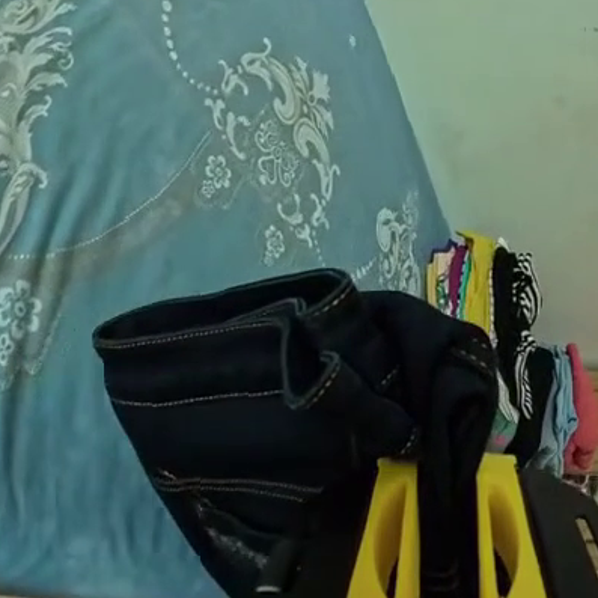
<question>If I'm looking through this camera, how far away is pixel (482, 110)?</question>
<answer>~123.2 cm</answer>
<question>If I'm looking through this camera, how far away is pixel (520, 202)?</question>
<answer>~141.8 cm</answer>
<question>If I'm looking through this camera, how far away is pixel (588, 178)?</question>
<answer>~121.7 cm</answer>
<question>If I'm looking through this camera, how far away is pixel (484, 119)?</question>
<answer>~125.2 cm</answer>
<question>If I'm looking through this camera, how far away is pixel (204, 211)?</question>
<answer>~64.2 cm</answer>
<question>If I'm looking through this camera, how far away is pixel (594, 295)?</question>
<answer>~157.1 cm</answer>
